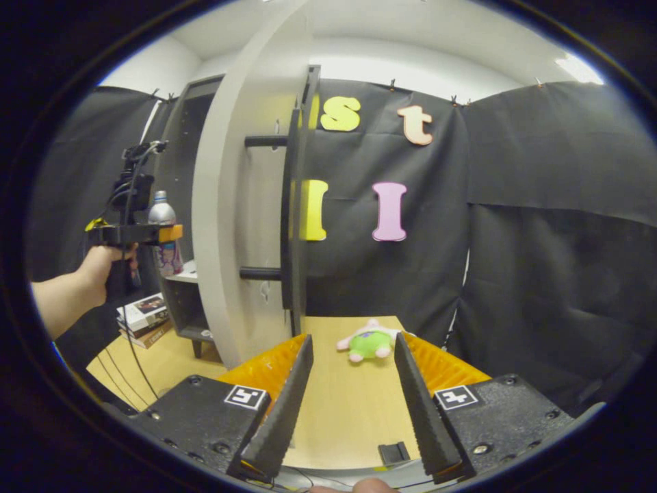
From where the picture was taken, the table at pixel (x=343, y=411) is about 35 cm away.
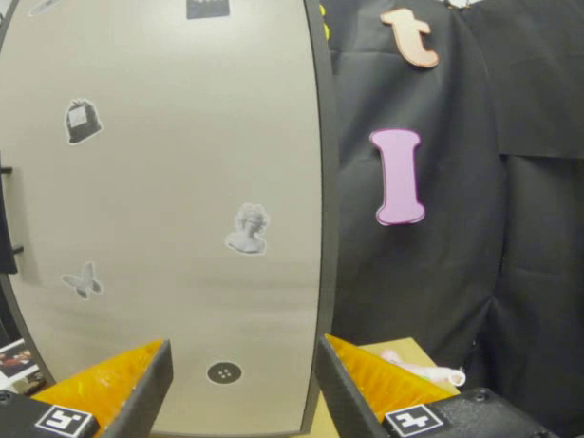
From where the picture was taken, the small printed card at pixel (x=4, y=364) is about 37 cm away.
